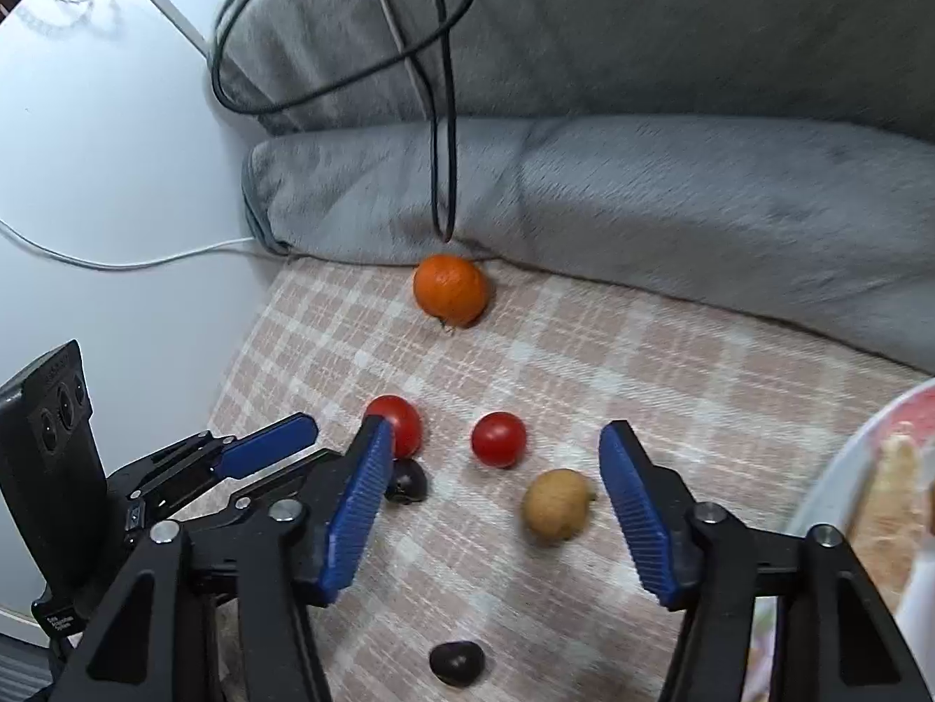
is the orange @ (450, 287) thinner than 27 mm across
Answer yes or no.
Answer: No
what is distance of the orange @ (450, 287) to the camera
Give it in mm.
Answer: Approx. 219 mm
What would you say the width of the small red tomato @ (500, 432) is (mm)?
Answer: Approx. 24 mm
Is the small red tomato @ (500, 432) or the small brown fruit @ (555, 505) the nearer one?
Answer: The small brown fruit
